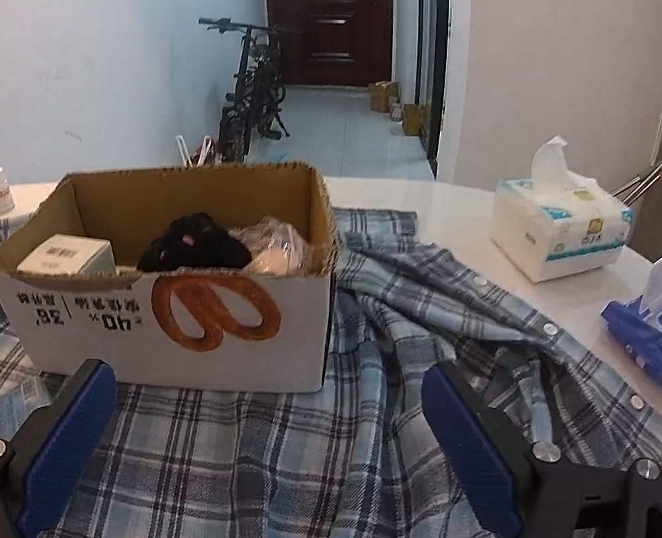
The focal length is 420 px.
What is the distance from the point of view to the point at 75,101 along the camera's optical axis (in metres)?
1.040

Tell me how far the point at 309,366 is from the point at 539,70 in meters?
1.455

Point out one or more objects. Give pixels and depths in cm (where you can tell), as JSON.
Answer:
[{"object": "bicycle", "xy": [253, 91]}, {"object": "tissue box", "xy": [561, 231], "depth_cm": 31.8}]

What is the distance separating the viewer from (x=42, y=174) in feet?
3.099

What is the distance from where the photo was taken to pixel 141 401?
0.234m

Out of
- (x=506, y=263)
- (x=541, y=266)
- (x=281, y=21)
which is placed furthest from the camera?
(x=281, y=21)

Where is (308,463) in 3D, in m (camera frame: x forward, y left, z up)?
(0.213, 0.009, -0.108)

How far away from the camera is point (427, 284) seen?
0.329 metres

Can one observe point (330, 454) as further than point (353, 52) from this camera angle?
No

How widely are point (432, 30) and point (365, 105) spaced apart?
1.232 m

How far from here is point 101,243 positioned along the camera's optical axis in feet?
0.815

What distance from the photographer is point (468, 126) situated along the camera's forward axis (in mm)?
1376

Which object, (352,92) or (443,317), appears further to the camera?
(352,92)

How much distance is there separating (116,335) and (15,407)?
82mm

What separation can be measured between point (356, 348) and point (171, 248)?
13.8 cm

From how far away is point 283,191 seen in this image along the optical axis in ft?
1.005

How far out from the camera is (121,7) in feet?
3.833

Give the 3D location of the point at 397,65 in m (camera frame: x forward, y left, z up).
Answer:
(3.440, -0.661, 1.836)
